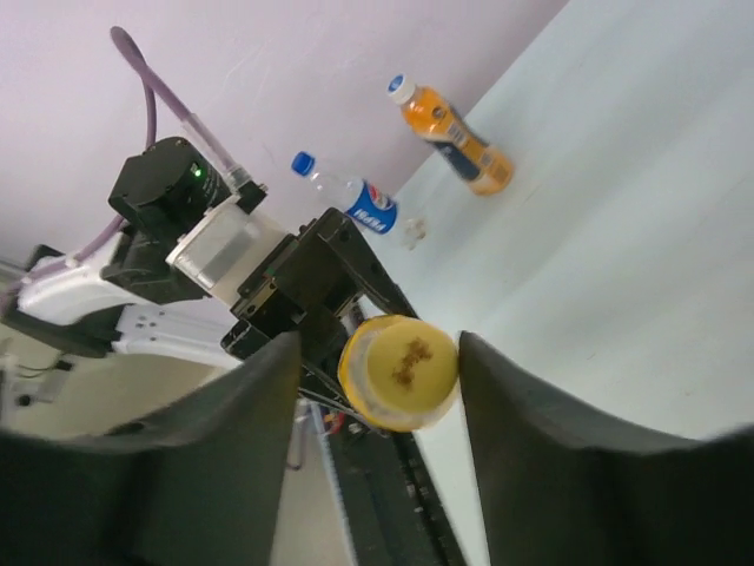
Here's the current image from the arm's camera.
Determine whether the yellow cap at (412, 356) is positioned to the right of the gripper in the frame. Yes.
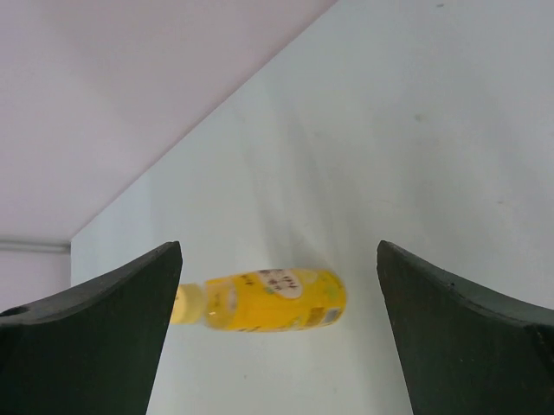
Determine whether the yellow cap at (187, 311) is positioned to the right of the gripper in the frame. No.
